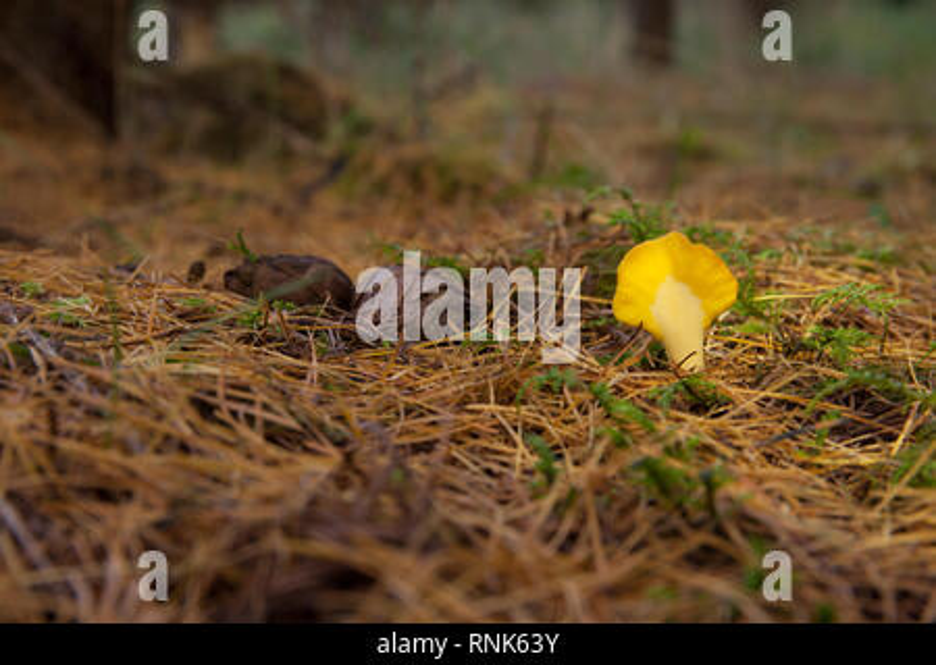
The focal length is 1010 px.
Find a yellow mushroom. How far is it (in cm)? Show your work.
Location: (674, 294)
Opposite edges: (650, 242), (704, 366)
Size in the image = √((704 - 650)² + (366 - 242)²) = 135 px
Physical size ≈ 4.8 cm
Distance from the camera = focal length × physical size / size in the image = 1010 × 4.8 / 135 = 35.9 cm
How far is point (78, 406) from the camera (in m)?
0.308
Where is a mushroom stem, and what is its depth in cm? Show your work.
Location: (681, 323)
Opposite edges: (668, 275), (693, 370)
Size in the image = √((693 - 668)² + (370 - 275)²) = 98 px
Physical size ≈ 3.5 cm
Distance from the camera = focal length × physical size / size in the image = 1010 × 3.5 / 98 = 36.1 cm
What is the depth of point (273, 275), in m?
0.405
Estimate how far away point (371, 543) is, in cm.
27.0
